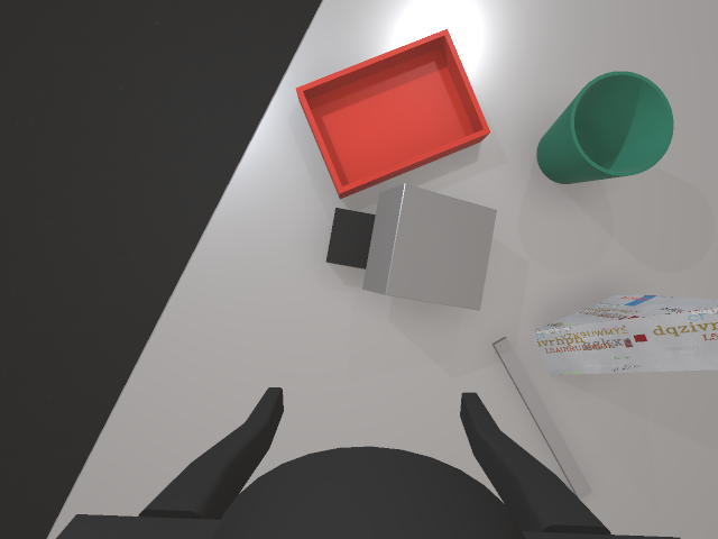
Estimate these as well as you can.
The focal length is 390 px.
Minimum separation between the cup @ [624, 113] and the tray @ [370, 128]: 0.052 metres
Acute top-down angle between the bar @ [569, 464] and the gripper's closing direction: 60 deg
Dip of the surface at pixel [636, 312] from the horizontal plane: 89 deg
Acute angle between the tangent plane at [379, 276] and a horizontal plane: 71 deg
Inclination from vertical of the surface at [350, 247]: 90 deg
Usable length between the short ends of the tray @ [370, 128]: 0.142 metres
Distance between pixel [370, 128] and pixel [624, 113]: 0.225 metres
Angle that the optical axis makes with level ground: 88 deg
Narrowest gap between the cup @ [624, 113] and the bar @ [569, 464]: 0.159 metres
